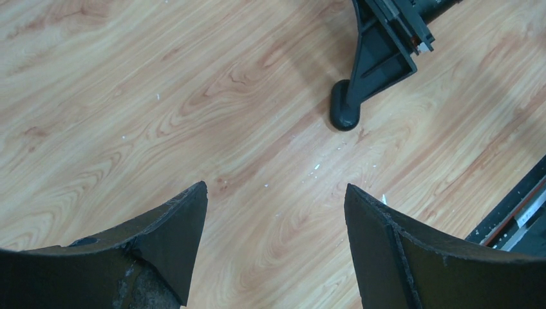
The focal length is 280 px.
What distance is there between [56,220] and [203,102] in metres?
0.221

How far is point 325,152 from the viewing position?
0.367 m

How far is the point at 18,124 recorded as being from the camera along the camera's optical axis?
12.78 inches

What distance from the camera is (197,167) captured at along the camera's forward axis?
346 mm

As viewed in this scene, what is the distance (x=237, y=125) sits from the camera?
1.167 ft

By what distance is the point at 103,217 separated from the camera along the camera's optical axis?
1.079 feet

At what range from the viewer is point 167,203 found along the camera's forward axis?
0.355ft

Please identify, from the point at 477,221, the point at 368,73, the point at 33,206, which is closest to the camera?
the point at 368,73

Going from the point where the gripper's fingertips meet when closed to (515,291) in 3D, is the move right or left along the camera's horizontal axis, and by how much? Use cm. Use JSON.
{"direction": "right", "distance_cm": 4.1}

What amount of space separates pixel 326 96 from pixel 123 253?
339 millimetres

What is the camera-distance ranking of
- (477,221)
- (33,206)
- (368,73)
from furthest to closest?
1. (477,221)
2. (33,206)
3. (368,73)

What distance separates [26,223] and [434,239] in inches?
16.32

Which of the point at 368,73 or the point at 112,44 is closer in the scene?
the point at 368,73

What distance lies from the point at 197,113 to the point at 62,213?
196mm

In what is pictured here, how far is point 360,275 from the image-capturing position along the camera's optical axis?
0.117 m

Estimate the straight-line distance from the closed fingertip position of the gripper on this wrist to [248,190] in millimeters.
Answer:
207

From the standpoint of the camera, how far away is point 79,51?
338 millimetres

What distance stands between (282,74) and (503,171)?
0.346 metres

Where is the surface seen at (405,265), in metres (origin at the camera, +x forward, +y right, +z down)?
(0.077, 0.036, 0.030)

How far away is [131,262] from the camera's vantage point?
7.1 centimetres

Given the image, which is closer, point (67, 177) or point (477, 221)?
point (67, 177)

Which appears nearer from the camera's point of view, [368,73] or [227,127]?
[368,73]

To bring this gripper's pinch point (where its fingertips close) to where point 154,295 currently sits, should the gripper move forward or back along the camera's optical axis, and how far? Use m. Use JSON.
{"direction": "back", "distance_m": 0.065}

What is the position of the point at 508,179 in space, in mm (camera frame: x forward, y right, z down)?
(397, 332, 33)

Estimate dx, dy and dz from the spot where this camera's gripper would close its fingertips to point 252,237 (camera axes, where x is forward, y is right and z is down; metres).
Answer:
(0.198, -0.031, 0.083)

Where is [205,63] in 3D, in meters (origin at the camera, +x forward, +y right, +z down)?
(0.356, -0.093, -0.120)

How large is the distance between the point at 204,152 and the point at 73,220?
0.171 metres
